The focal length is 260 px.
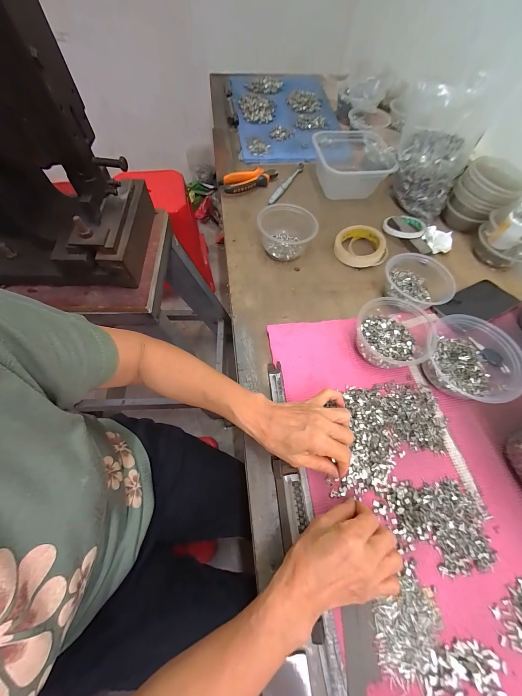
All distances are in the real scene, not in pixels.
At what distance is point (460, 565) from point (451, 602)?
4.0 cm

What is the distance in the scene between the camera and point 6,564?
0.620 feet

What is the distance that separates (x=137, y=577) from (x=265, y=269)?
60.2 centimetres

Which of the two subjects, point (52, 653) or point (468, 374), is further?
point (468, 374)

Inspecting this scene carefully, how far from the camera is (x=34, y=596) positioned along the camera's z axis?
0.692ft

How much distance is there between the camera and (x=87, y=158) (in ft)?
1.304

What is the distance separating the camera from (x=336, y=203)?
24.03 inches

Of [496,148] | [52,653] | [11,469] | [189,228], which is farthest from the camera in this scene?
[189,228]

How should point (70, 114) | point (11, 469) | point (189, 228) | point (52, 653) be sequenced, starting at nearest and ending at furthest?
point (11, 469), point (52, 653), point (70, 114), point (189, 228)

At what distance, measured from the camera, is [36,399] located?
0.708ft

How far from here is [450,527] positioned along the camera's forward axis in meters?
0.315

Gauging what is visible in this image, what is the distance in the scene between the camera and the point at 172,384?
0.349 m

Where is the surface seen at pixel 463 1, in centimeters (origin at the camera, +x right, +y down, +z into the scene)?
(58.1, -99.3, 73.3)

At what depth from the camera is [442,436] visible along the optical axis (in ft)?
1.202

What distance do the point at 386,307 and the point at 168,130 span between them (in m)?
1.184

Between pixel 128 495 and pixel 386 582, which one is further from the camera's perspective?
pixel 128 495

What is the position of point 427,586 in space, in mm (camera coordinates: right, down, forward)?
(190, 273, 293)

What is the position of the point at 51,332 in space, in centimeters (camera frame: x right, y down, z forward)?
(-19.5, -1.4, 23.8)

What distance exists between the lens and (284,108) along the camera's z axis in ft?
2.597

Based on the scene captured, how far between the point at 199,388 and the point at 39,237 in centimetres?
44.4

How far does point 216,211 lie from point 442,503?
158.6cm

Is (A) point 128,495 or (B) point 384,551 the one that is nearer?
(B) point 384,551

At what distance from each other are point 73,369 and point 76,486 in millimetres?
110
